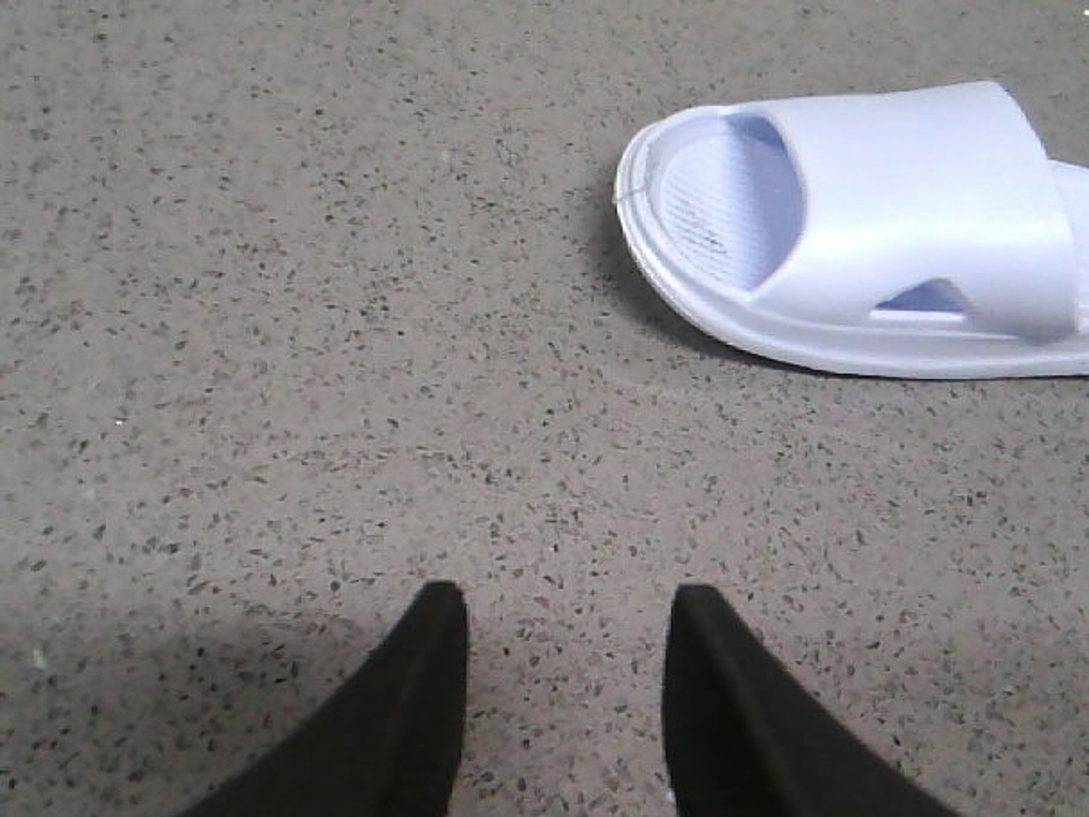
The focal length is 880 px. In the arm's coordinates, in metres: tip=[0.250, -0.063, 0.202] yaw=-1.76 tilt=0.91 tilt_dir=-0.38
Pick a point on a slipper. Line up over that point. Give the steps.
Slipper: pixel (894, 234)
Going straight down, the gripper lands at: (454, 754)
Offset right in the picture ≈ 0.105 m
Offset up in the picture ≈ 0.137 m
Picture right, in the arm's axes = (cos(yaw), sin(yaw)) = (cos(-1.76), sin(-1.76)) = (-0.188, -0.982)
Picture up, in the arm's axes = (-sin(yaw), cos(yaw)) = (0.982, -0.188)
Move = offset right × picture right + offset up × picture up = 0.105 × (-0.188, -0.982) + 0.137 × (0.982, -0.188) = (0.115, -0.129) m
Target = tip + move = (0.250, -0.063) + (0.115, -0.129) = (0.365, -0.192) m
Length of the move = √(0.115² + (-0.129)²) = 0.173 m
Lined up before the move (within 0.02 m)? 0.173 ≥ 0.02, so no
